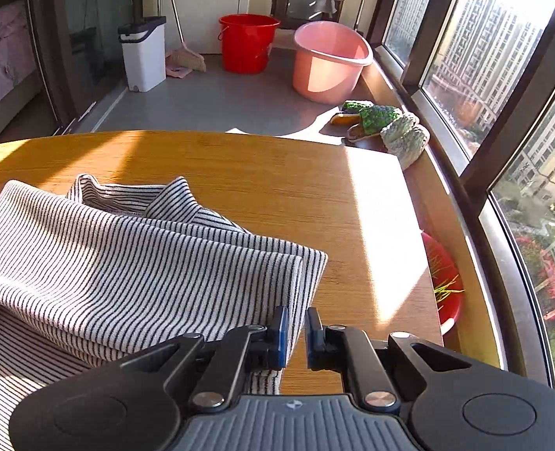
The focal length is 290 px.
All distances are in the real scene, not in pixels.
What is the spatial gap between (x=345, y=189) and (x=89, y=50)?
1.686 m

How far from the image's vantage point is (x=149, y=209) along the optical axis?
0.189m

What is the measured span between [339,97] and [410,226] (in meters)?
1.280

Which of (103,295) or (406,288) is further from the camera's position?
(406,288)

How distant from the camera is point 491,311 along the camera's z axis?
56.3cm

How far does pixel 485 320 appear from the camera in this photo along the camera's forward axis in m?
0.569

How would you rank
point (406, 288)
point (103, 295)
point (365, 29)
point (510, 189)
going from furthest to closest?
point (365, 29) → point (510, 189) → point (406, 288) → point (103, 295)

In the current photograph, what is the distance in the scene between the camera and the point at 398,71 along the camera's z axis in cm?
127.2

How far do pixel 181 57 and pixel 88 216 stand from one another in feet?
5.448

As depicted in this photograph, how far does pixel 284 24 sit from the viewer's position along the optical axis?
1561 millimetres

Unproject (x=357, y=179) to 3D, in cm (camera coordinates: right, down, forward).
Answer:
(8.3, -4.9, 29.4)

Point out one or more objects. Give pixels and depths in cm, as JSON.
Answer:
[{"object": "red bucket", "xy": [248, 42], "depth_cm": 134.1}, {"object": "red basin", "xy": [448, 289], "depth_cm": 66.5}, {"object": "white bin", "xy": [144, 58], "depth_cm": 117.8}, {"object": "table", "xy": [272, 191], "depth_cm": 27.1}, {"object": "pink basin", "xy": [330, 66], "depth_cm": 119.2}]

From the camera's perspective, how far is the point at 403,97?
3.741 feet

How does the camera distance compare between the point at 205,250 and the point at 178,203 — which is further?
the point at 178,203

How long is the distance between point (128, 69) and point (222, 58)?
0.610 metres

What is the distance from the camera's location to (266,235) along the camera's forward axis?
0.789 ft

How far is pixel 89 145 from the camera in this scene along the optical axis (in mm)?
290

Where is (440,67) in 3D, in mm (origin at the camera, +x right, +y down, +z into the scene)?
(672, -689, 968)
